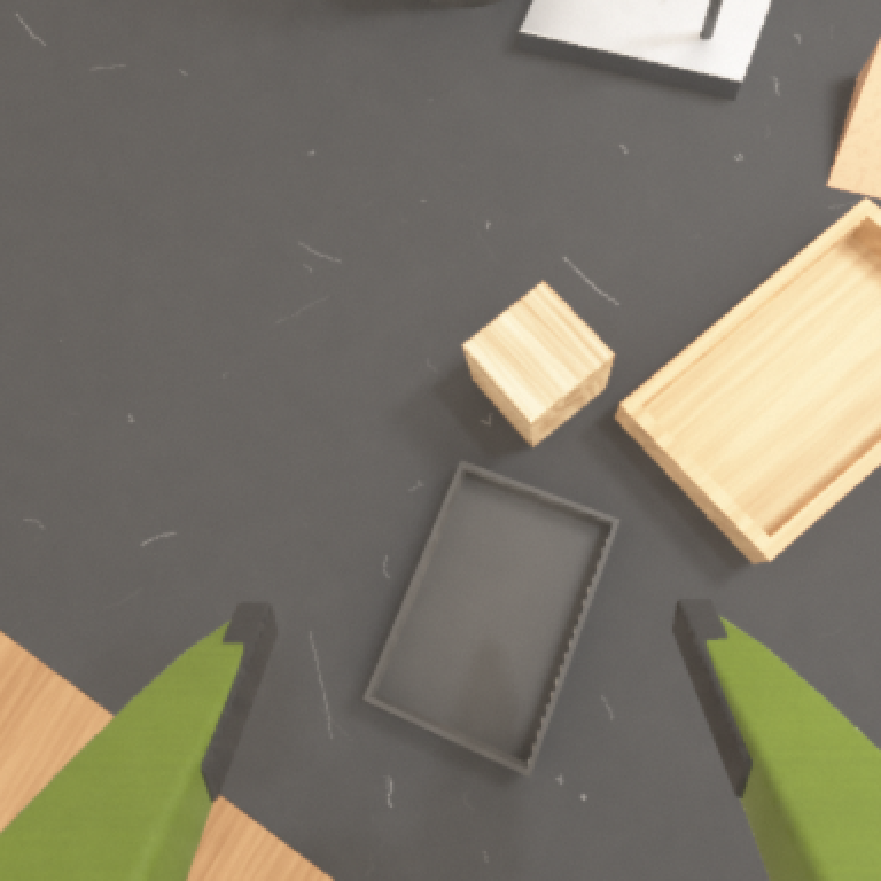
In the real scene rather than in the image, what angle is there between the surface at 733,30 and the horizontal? approximately 0 degrees
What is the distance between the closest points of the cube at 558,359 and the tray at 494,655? approximately 16 mm
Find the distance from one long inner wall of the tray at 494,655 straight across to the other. approximately 56 mm
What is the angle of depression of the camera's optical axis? approximately 73 degrees
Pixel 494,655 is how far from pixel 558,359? approximately 105 mm
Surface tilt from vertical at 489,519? approximately 90 degrees
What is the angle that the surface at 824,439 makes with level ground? approximately 0 degrees
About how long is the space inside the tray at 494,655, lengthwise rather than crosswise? approximately 85 mm
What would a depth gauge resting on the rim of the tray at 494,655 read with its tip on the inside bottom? approximately 9 mm
